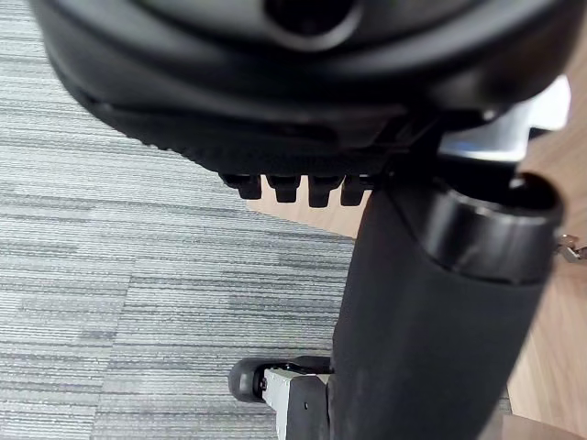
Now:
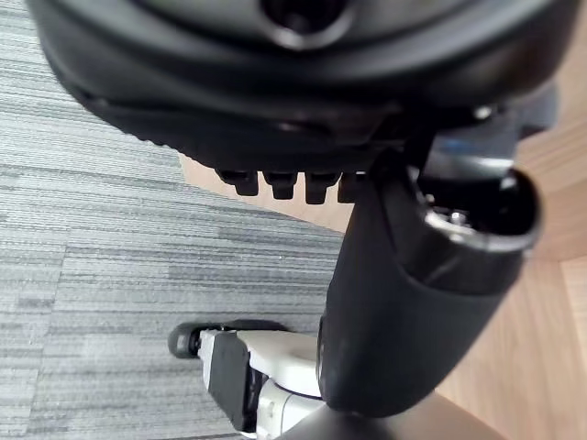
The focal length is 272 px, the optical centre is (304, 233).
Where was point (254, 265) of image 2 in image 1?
[317, 294]
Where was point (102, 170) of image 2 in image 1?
[167, 201]
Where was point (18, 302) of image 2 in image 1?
[82, 334]
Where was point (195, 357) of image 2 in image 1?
[259, 399]
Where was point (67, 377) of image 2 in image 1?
[124, 417]
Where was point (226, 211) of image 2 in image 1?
[285, 236]
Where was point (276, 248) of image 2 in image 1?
[340, 275]
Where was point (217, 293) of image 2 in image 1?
[279, 326]
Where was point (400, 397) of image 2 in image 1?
on the gripper
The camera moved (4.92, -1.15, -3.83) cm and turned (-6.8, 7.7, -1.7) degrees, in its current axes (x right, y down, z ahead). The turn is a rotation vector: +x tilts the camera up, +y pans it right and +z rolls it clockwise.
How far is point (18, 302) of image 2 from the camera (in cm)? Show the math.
Match in image 1: (82, 334)
Lens distortion: small
Corrected for the turn = (82, 334) rotated by (6.8, -7.7, 1.7) degrees = (21, 302)
Shift in x = 21 − 18 = 3 px, too small to triangulate
Depth ≈ 40.8 cm
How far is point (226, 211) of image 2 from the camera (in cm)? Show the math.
Match in image 1: (285, 236)
Lens distortion: small
Corrected for the turn = (285, 236) rotated by (6.8, -7.7, 1.7) degrees = (248, 202)
Shift in x = 248 − 226 = 22 px
Pixels from centre = 248 − 304 = -56 px
Depth = (focal length × move right − pixels from centre × move ahead) ÷ shift = (272 × 4.92 − (-56) × (-3.83)) ÷ 22 = (1338.24 − 214.48) ÷ 22 = 1123.76 ÷ 22 = 51.1 cm
